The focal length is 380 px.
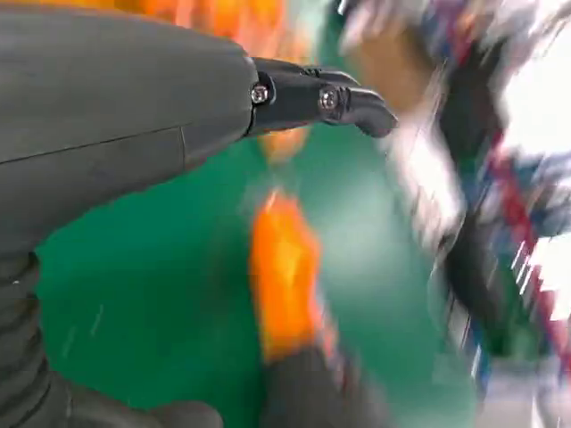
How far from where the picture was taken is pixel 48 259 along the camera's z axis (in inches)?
10.89

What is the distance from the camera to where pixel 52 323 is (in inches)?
10.50

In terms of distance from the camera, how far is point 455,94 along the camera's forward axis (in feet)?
5.302

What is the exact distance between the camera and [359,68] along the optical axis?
833 millimetres

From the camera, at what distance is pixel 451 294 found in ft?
3.150

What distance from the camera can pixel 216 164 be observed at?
0.438 meters

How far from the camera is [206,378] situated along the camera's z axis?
0.350 metres

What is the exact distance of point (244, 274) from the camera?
426mm
